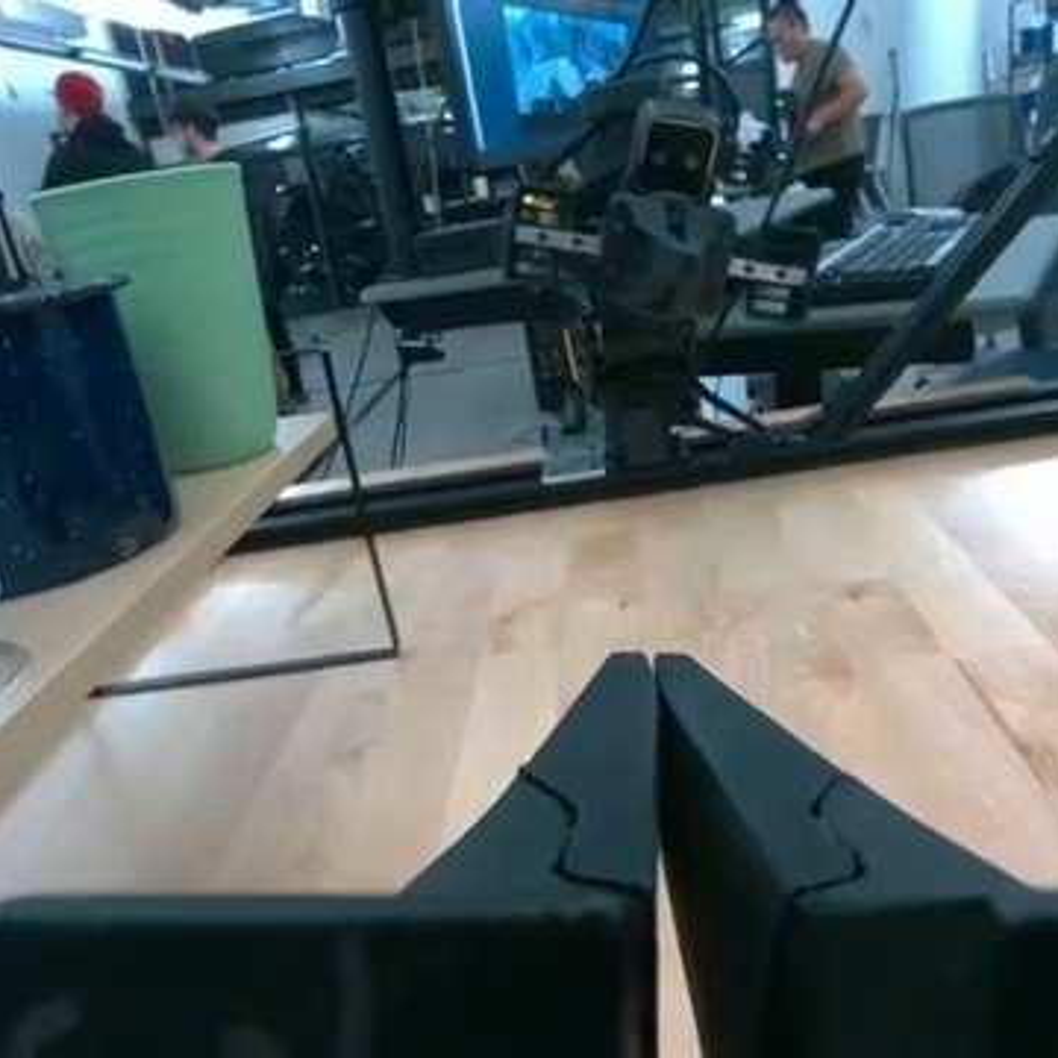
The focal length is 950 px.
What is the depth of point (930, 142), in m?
3.405
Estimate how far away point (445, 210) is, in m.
1.146
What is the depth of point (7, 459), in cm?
28.8
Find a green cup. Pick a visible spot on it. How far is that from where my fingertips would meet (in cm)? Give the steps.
Where the fingertips would meet: at (653, 704), depth ≈ 11.0 cm
Green cup: at (151, 224), depth ≈ 37.2 cm
Forward = object depth − fingertip depth = 37.2 − 11.0 = 26.2 cm
Right of the fingertips ≈ -17.3 cm
Down from the fingertips ≈ -14.2 cm
Distance = √(forward² + right² + down²) = √(26.2² + (-17.3)² + (-14.2)²) = 34.5 cm
